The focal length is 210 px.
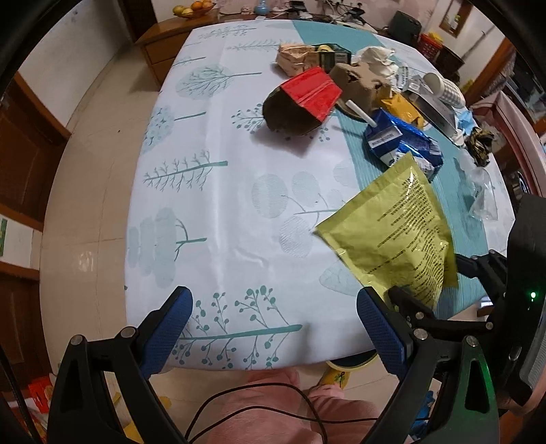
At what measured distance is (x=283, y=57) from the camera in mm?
222

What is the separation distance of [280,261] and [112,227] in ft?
3.536

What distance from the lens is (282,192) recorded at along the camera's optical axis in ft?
0.634

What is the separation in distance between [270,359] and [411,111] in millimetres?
341

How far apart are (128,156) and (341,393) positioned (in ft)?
5.263

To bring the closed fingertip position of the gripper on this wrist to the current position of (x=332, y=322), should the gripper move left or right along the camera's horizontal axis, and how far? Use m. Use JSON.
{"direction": "right", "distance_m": 0.052}

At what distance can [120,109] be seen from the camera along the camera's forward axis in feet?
3.579

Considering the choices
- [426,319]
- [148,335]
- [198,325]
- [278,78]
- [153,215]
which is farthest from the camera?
[278,78]

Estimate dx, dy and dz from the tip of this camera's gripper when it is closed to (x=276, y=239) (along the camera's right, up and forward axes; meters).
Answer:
(0.004, 0.027, 0.051)

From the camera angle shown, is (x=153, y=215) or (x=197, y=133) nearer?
(x=153, y=215)

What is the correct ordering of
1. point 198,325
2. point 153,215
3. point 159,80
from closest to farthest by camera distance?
point 198,325, point 153,215, point 159,80

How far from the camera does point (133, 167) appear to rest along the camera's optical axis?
0.949 metres

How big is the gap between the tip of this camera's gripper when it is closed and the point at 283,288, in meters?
0.044

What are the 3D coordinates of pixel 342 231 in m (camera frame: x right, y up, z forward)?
(0.060, 0.000, 0.175)

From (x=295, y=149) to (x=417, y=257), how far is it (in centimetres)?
16.2

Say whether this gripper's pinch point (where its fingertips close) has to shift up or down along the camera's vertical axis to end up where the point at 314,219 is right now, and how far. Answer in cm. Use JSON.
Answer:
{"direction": "up", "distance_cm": 4.5}

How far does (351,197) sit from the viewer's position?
0.194 meters

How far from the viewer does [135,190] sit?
19.1cm

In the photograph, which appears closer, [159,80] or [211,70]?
[211,70]

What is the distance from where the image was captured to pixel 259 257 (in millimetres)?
177

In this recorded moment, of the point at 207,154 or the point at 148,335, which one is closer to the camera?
the point at 148,335

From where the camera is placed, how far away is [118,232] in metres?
0.852

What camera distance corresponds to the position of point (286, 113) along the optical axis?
17.6 cm

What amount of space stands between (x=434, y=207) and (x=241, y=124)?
227 mm

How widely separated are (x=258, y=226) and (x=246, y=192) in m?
0.034

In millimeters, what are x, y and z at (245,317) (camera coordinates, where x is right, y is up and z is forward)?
(-23, -72, 164)

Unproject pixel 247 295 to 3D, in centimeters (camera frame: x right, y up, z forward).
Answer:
(-2.0, -5.4, 16.8)
